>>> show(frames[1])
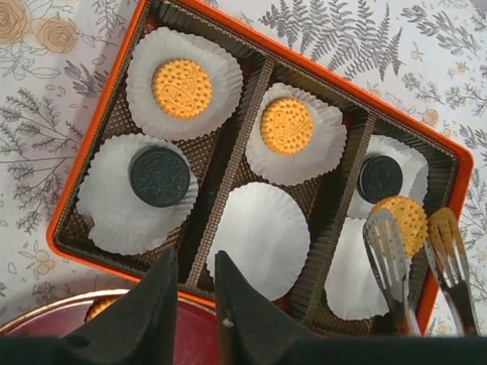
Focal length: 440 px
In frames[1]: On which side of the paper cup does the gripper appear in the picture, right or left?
right
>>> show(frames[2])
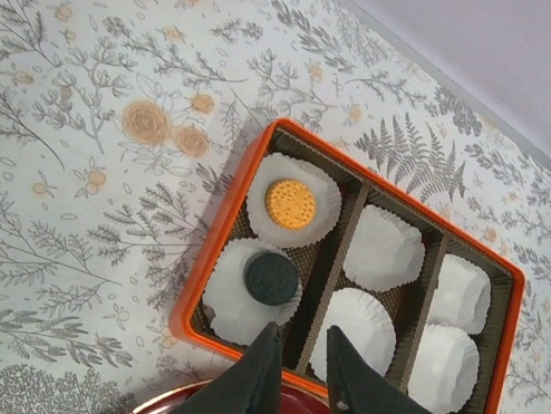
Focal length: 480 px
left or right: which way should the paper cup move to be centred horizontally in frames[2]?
left
